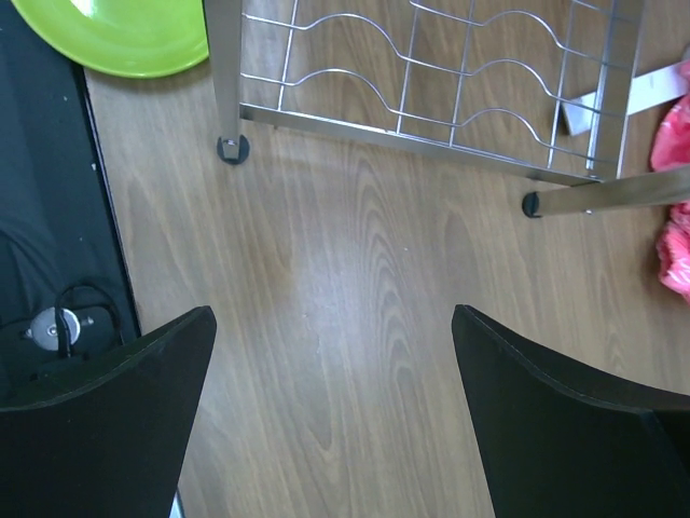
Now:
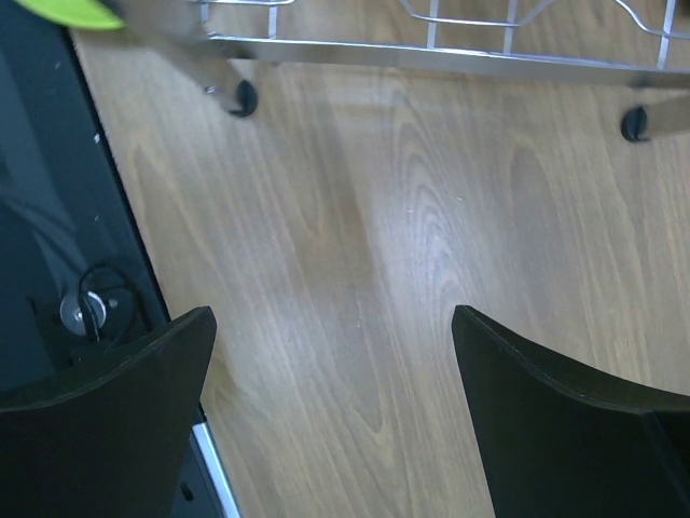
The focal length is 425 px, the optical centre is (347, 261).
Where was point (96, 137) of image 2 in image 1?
[93, 165]
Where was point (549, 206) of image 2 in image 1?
[471, 260]
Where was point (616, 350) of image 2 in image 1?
hidden
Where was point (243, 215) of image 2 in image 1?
[224, 248]
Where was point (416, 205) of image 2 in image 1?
[372, 251]
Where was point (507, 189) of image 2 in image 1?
[441, 244]
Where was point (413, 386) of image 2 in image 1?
[360, 407]
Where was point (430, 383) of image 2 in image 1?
[374, 404]
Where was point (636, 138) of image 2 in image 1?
[532, 215]
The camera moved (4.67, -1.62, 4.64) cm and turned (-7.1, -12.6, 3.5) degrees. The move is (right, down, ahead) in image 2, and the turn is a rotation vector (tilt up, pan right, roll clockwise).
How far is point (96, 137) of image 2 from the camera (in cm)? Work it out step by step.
Match in image 1: (93, 165)
Lens distortion: small
Without the rotation = (93, 165) rotated by (7.1, 12.6, -3.5) degrees = (195, 132)
Shift in x = 195 - 96 = 99 px
Pixels from centre = 195 - 347 = -152 px
Depth = (focal length * move right - pixels from centre * move ahead) / shift = (425 * 4.67 - (-152) * 4.64) / 99 = (1984.75 - (-705.28)) / 99 = 2690.03 / 99 = 27.2 cm
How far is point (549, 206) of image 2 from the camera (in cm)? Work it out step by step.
Match in image 1: (471, 260)
Lens distortion: small
Without the rotation = (471, 260) rotated by (7.1, 12.6, -3.5) degrees = (581, 193)
Shift in x = 581 - 549 = 32 px
Pixels from centre = 581 - 347 = 234 px
Depth = (focal length * move right - pixels from centre * move ahead) / shift = (425 * 4.67 - 234 * 4.64) / 32 = (1984.75 - 1085.76) / 32 = 898.99 / 32 = 28.1 cm
